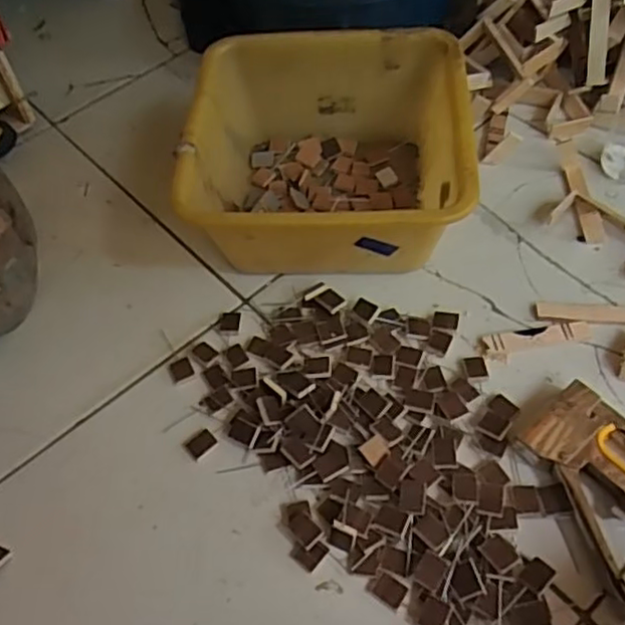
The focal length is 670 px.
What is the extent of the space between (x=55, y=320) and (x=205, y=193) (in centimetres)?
19.6

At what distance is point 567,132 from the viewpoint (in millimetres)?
741

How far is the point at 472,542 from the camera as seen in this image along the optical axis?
505mm

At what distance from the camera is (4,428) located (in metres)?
0.598

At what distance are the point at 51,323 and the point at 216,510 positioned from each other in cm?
25.9

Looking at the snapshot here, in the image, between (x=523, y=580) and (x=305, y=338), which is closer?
(x=523, y=580)

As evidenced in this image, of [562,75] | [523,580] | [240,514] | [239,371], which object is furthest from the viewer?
[562,75]

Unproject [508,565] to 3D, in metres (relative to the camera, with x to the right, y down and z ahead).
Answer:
(0.145, 0.187, 0.494)

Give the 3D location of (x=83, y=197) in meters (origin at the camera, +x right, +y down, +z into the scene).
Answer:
(-0.260, -0.131, 0.760)

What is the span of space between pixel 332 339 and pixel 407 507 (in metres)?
0.169

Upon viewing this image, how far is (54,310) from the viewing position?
0.664 meters

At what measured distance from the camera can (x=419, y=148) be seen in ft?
2.452

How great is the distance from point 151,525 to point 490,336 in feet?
1.111

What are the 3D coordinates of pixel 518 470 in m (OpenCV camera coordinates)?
(0.169, 0.130, 0.547)

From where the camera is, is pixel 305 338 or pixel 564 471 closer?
pixel 564 471

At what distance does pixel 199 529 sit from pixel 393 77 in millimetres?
502

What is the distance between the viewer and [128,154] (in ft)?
2.621

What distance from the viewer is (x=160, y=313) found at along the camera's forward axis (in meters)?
0.658

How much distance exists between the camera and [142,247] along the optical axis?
0.708 metres

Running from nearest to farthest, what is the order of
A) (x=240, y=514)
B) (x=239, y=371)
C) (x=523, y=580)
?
(x=523, y=580) < (x=240, y=514) < (x=239, y=371)

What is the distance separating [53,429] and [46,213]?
0.891ft

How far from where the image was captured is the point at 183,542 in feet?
1.755
